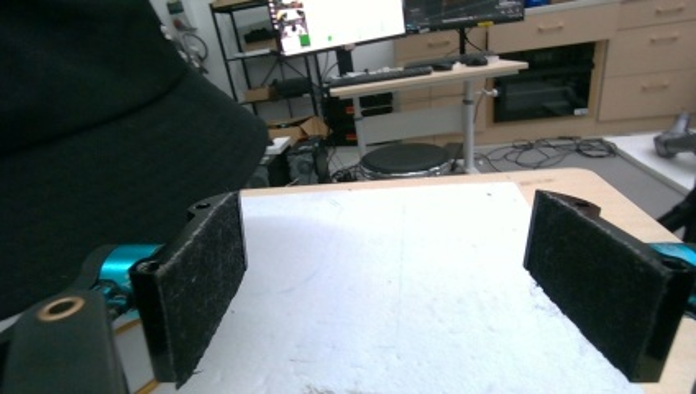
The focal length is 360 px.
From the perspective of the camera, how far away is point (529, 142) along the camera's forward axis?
254.0 centimetres

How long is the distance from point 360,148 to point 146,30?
1.756 m

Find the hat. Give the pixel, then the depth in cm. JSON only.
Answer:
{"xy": [99, 123], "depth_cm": 17.0}

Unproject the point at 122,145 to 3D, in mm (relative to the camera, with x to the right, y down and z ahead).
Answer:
(-110, -25, 173)

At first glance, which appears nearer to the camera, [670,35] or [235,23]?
[670,35]

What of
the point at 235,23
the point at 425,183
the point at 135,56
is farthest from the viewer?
the point at 235,23

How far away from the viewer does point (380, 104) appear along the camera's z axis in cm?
271.1

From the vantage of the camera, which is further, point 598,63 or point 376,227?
point 598,63

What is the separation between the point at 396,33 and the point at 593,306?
1832 millimetres

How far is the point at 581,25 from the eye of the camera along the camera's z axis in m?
2.186

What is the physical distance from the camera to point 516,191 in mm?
393

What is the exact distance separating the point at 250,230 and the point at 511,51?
244.1 cm

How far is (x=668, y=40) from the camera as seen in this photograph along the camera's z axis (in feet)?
7.072

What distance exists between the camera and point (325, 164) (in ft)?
6.761

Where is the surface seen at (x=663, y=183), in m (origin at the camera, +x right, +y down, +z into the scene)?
(1.534, -0.065, 1.718)

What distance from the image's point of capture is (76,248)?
0.143 metres

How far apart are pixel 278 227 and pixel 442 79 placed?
1.246m

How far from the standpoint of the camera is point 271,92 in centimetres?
319.6
